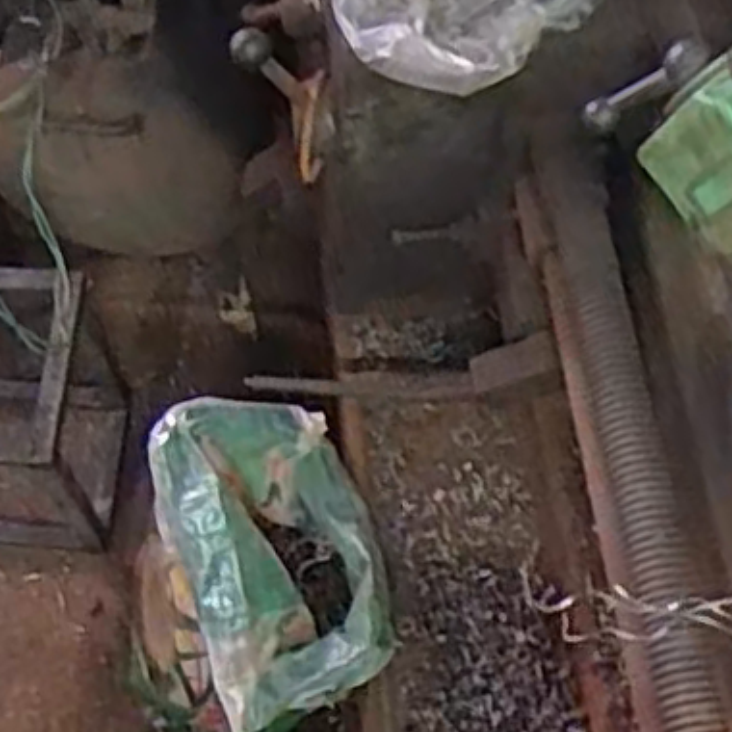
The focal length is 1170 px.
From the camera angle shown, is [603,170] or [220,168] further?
[220,168]

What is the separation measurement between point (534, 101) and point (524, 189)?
0.294 ft

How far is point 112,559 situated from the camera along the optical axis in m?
1.42

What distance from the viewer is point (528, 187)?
94.0cm

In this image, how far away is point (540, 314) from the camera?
36.97 inches

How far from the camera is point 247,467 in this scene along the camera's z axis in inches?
41.56

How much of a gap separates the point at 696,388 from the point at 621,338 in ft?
0.23

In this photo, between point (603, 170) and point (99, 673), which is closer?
point (603, 170)

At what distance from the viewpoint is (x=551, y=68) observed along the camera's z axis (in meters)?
0.85

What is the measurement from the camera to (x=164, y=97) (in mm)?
1261

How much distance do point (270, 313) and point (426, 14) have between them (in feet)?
2.60

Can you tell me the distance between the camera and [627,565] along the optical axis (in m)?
0.82

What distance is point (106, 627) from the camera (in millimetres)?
1396

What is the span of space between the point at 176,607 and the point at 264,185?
492 millimetres

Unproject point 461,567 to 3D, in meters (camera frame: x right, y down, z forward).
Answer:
(0.085, 0.183, 1.077)

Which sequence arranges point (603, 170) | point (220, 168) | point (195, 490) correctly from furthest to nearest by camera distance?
point (220, 168), point (195, 490), point (603, 170)

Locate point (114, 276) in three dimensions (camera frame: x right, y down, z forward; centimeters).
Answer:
(-33.8, -12.0, 154.7)

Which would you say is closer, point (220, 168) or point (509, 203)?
point (509, 203)

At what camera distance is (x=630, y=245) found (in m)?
0.84

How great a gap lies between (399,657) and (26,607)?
0.59 meters

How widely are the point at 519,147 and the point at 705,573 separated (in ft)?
1.13

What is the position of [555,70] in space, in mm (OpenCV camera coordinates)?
(135, -212, 852)

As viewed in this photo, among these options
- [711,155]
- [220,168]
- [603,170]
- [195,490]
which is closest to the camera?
[711,155]
